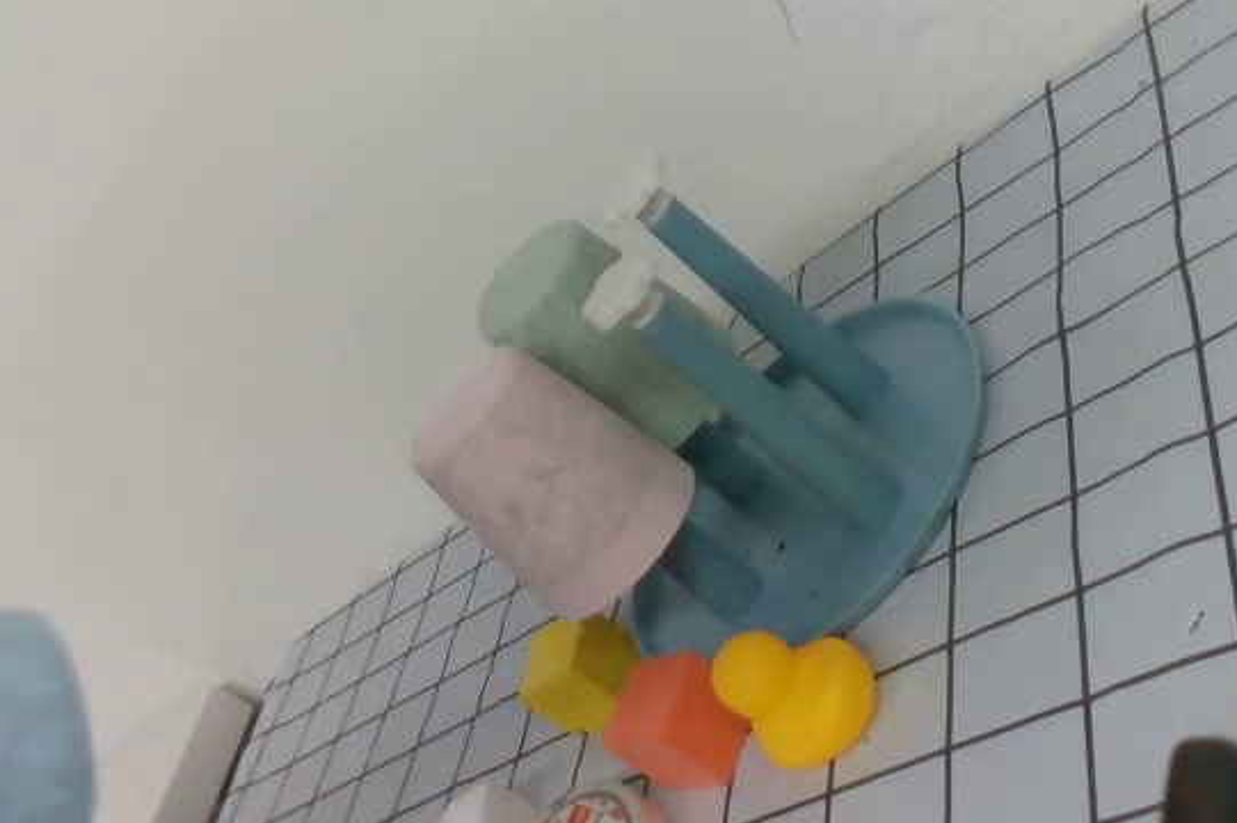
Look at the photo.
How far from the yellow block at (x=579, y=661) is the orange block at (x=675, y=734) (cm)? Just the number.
6.3
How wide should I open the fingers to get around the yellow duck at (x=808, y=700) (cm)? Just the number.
4.3
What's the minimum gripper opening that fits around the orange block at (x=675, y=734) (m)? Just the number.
0.040
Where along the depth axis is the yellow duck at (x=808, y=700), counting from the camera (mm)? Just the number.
380
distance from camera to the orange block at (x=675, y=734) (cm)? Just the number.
40.4
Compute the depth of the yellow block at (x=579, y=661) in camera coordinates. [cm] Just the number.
45.6
